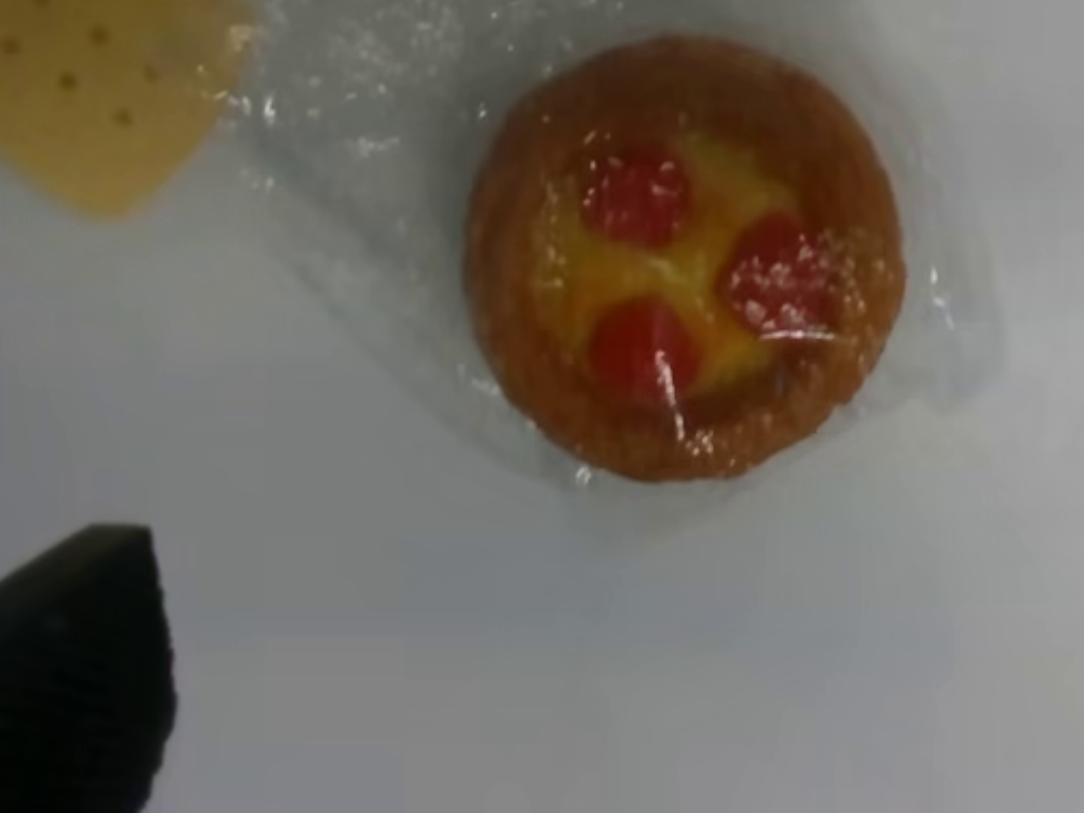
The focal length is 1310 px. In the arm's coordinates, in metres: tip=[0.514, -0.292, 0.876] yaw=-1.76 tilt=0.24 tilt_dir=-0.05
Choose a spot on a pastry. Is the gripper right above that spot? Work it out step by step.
Pastry: pixel (684, 255)
Spot straight below the gripper: (698, 386)
Error right in the picture ≈ -0.003 m
Error up in the picture ≈ 0.021 m
Picture right, in the arm's axes = (cos(yaw), sin(yaw)) = (cos(-1.76), sin(-1.76)) = (-0.188, -0.982)
Picture up, in the arm's axes = (-sin(yaw), cos(yaw)) = (0.982, -0.188)
Move = error right * picture right + error up * picture up = -0.003 * (-0.188, -0.982) + 0.021 * (0.982, -0.188) = (0.021, -0.001) m
New position = tip + move = (0.514, -0.292) + (0.021, -0.001) = (0.535, -0.293) m
Distance to move = sqrt(0.021^2 + (-0.001)^2) = 0.021 m
Lined up (within 0.02 m)? 0.021 >= 0.02, so no
